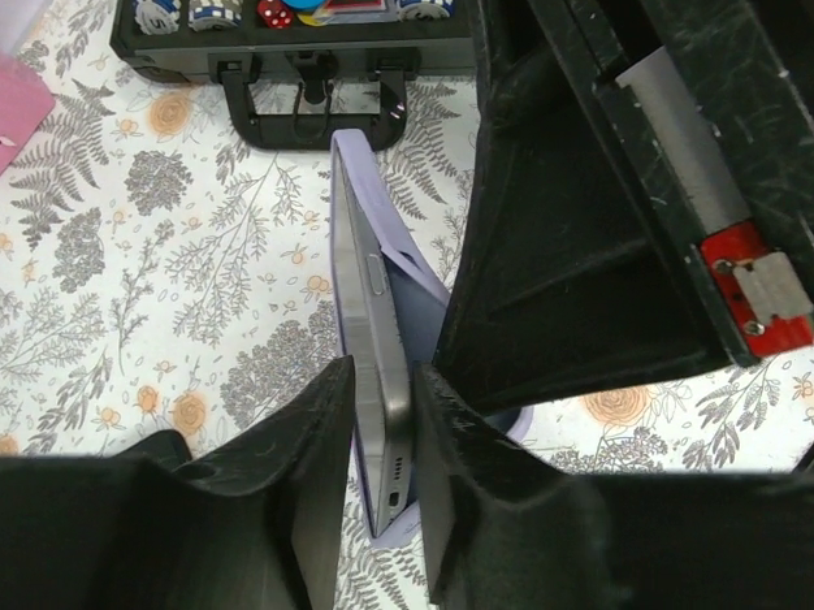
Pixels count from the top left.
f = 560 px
Could you say whether the black case near (377, 51) or the lavender phone case near (419, 291) is closer to the end effector tips? Use a full sentence. -> Checking the black case near (377, 51) against the lavender phone case near (419, 291), the one nearer my gripper is the lavender phone case.
